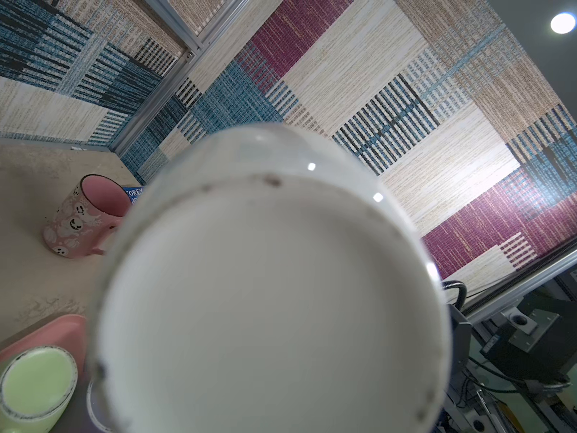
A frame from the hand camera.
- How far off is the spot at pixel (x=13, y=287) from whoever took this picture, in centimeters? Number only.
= 29.3
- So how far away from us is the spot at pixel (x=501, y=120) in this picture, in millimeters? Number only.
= 654
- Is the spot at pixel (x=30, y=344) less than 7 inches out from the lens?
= no
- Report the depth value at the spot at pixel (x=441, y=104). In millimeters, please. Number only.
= 651
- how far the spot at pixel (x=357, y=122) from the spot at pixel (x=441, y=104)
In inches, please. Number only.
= 8.0
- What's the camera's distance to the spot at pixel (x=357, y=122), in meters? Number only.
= 0.669
